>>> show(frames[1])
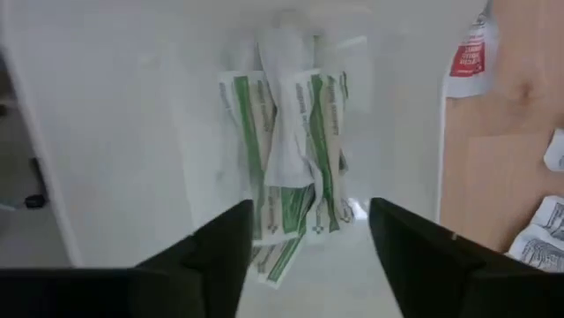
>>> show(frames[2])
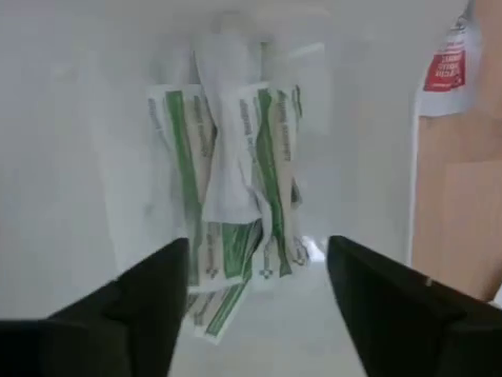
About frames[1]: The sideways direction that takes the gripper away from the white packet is left.
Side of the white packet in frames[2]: right.
